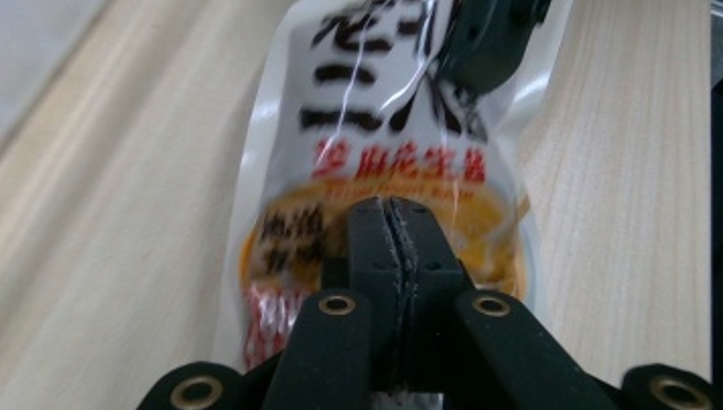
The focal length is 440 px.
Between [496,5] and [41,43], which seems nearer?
[496,5]

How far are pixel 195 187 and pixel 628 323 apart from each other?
14.0 centimetres

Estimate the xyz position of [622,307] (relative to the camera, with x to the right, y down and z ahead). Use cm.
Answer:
(8.1, 3.2, 13.9)

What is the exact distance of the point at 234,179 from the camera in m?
0.137

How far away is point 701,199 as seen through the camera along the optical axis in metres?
0.158

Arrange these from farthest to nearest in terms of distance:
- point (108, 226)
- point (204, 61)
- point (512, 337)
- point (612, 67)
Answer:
point (612, 67) > point (204, 61) > point (108, 226) > point (512, 337)

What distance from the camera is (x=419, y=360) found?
7.5 cm

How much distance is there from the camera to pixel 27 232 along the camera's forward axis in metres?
0.124

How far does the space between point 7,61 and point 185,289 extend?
80mm

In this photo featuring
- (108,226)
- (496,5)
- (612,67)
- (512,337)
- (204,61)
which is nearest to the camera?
(512,337)

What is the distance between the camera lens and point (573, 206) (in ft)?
0.492

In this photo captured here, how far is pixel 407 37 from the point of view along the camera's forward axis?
92 millimetres

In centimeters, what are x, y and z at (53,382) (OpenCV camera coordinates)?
(-8.1, 4.7, 11.1)

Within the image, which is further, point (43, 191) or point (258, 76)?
point (258, 76)

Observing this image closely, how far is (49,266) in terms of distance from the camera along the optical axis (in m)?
0.121

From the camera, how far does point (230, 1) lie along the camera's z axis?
0.162 metres

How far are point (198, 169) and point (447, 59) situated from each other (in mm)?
85

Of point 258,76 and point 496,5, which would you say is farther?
point 258,76

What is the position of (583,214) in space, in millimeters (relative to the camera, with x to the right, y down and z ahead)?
(74, 3, 149)

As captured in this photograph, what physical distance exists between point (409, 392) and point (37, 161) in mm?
130

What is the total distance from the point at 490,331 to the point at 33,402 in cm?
11.7

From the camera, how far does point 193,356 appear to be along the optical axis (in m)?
0.118
